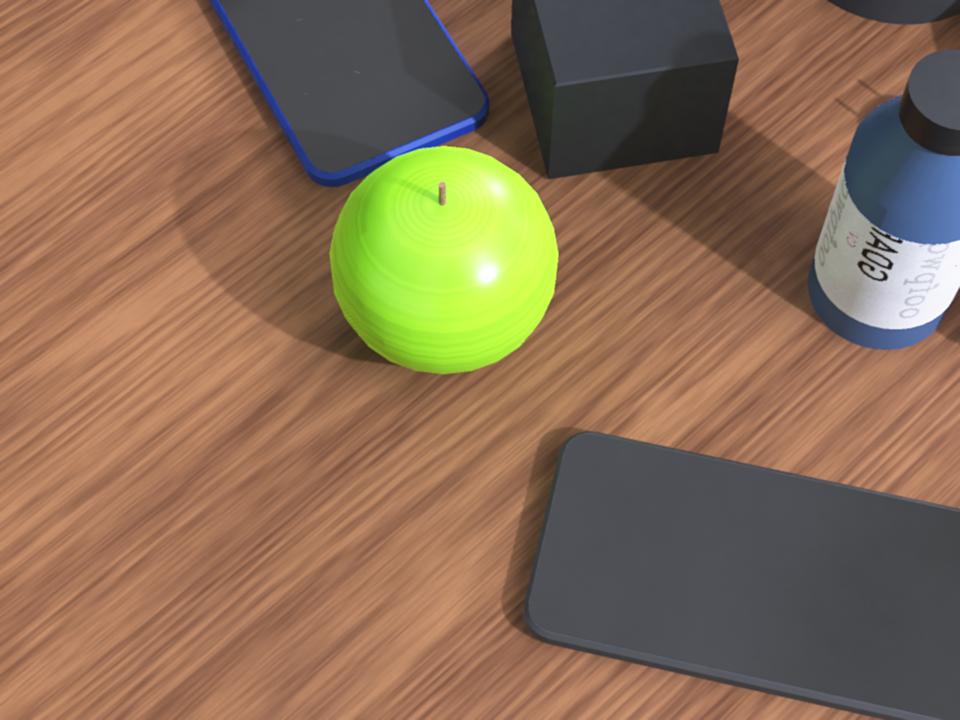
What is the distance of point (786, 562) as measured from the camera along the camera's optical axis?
558 millimetres

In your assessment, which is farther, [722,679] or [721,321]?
[721,321]

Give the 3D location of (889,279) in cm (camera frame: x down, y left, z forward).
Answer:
(-2.6, -13.4, 56.5)

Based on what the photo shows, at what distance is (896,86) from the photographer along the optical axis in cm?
65.9

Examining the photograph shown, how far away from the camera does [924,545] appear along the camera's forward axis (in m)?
0.56

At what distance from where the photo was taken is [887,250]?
55.2 cm

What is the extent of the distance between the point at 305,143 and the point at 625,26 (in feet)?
0.41

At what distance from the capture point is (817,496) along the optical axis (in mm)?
569

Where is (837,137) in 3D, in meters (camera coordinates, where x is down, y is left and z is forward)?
(-0.083, -0.134, 0.647)

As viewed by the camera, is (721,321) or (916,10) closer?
(721,321)

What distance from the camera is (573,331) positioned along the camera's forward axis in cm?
60.7

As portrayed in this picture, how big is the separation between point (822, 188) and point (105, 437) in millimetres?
273

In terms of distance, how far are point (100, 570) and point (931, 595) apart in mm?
268

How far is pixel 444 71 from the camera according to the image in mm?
651

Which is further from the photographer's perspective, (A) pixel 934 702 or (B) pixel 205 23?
(B) pixel 205 23

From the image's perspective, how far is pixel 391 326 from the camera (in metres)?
0.55

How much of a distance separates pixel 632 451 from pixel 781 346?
71mm

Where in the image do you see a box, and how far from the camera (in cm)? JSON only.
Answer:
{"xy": [624, 80], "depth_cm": 59.2}
